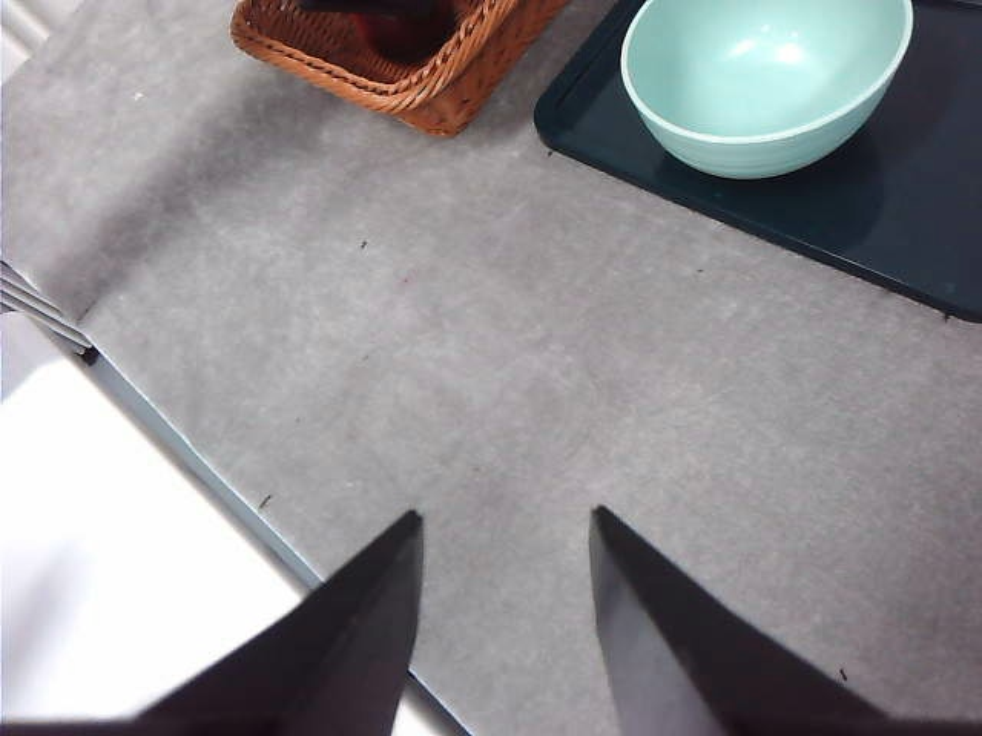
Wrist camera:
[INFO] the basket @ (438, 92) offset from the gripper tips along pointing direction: 11.3 inches
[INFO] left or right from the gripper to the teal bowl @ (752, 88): right
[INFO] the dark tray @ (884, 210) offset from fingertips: 6.7 inches right; 0.9 inches up; 8.4 inches forward
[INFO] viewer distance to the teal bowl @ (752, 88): 14.3 inches
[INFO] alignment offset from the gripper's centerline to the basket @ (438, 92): 1.4 inches left; 2.9 inches up
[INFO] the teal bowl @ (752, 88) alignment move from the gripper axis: 5.1 inches right; 3.0 inches up
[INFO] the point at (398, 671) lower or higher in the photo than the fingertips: lower
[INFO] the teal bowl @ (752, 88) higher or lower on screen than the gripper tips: higher
